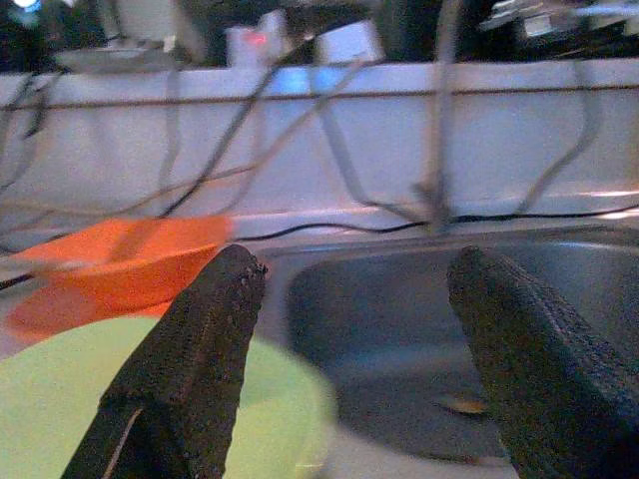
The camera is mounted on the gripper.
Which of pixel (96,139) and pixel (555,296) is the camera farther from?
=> Pixel (96,139)
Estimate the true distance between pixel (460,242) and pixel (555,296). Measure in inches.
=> 20.0 inches
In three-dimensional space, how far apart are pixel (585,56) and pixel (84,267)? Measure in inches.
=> 27.3 inches
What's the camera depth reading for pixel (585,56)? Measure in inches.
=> 23.0 inches
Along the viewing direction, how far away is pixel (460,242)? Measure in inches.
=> 22.0 inches
